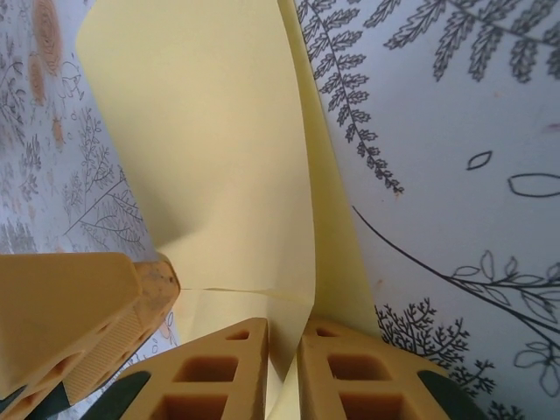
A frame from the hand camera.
Let me know the depth of the spot at pixel (269, 294). (Unit: centimeters)

10.1 centimeters

Which sits in front relative to the camera, the spot at pixel (137, 394) or the spot at pixel (329, 242)?

the spot at pixel (137, 394)

Which sits in front relative to the camera, the spot at pixel (430, 383) or the spot at pixel (79, 40)?

the spot at pixel (430, 383)

Who is nearer to the camera, the spot at pixel (388, 139) or the spot at pixel (261, 259)?

the spot at pixel (388, 139)

distance from the spot at pixel (137, 394) to the spot at pixel (269, 294) in centimeters?

4.9 centimeters

Let me check the distance from the spot at pixel (79, 40) to the spot at pixel (261, 259). (Unit: centimeters)

13.4 centimeters

